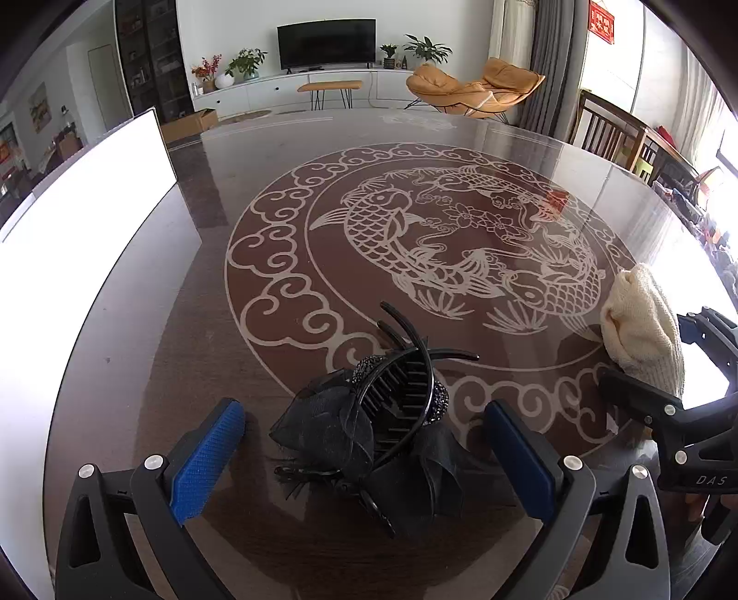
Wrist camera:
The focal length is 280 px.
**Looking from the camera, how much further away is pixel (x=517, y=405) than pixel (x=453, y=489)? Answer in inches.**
1.4 in

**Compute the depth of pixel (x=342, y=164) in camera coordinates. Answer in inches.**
9.6 in

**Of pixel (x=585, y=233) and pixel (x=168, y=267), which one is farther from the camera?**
Pixel (x=585, y=233)

